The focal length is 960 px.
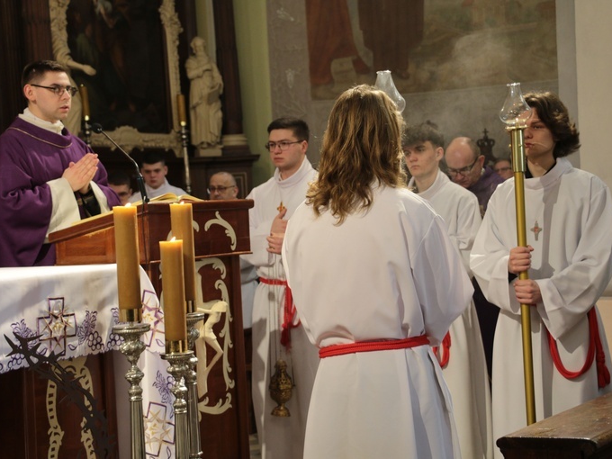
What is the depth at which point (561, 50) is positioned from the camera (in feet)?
29.9

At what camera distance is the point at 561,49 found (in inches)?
359

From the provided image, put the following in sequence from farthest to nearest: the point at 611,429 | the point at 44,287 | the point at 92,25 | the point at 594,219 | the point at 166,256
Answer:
the point at 92,25 → the point at 594,219 → the point at 44,287 → the point at 611,429 → the point at 166,256

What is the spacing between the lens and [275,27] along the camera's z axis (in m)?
10.6

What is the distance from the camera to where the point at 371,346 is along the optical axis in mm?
3132

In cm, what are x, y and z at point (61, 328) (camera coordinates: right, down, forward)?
(-79, 32, 308)

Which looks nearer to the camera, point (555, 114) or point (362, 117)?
point (362, 117)

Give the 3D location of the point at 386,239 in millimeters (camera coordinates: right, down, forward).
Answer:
(260, 33, 3089)

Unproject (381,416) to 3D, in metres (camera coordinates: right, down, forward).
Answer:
(0.24, 0.61, 3.11)

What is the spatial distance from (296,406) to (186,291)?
3165 millimetres

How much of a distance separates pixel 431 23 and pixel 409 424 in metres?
7.33

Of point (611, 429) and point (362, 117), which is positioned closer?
point (611, 429)

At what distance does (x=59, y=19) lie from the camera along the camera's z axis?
873 cm

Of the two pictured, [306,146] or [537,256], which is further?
[306,146]

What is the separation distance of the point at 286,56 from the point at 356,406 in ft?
26.0

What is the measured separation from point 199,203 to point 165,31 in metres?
6.73

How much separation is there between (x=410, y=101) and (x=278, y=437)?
216 inches

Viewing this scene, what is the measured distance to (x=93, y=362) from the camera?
3.35m

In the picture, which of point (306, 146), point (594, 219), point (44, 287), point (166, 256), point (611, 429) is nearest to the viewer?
point (166, 256)

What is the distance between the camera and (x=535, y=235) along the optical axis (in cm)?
441

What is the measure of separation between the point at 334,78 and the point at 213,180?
2.57 metres

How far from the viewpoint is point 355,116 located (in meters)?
3.15

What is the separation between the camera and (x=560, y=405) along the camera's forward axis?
4281 millimetres
